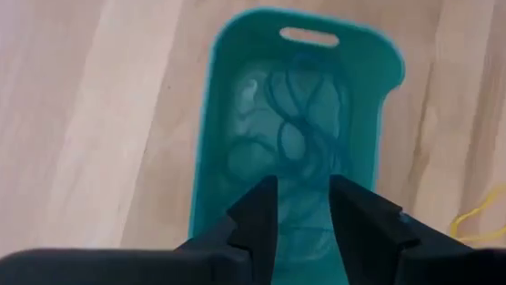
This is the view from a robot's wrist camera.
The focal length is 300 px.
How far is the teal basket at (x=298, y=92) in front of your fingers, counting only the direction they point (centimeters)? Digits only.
10.7
